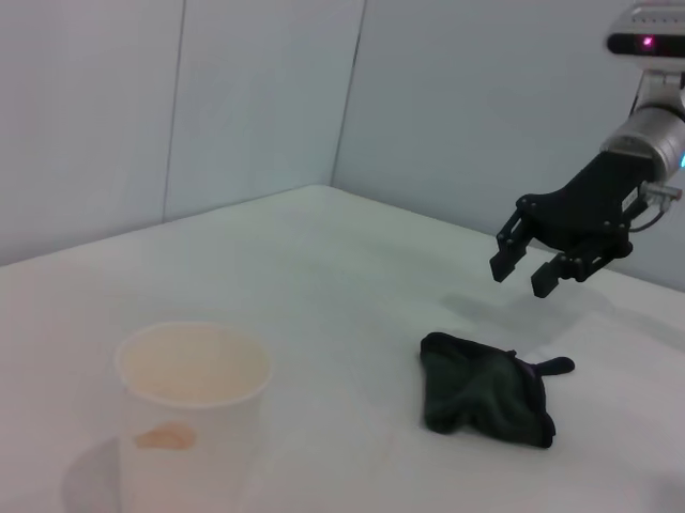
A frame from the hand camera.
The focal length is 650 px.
If you stretched a string from pixel [80, 378] straight to pixel [81, 291], how long would it be (millimeters)? Best guess: 129 millimetres.
If you stretched a string from pixel [158, 131] straight to pixel [407, 281], how long would it be (millimeters)? Best guess: 297 millimetres.
If you stretched a string from pixel [446, 441] straight to pixel [241, 236], how long would it be (millimeters)? Best guess: 370 millimetres.
Pixel [80, 378] and pixel [81, 291]: which of them is farther from the lens? Pixel [81, 291] is the more distant one.
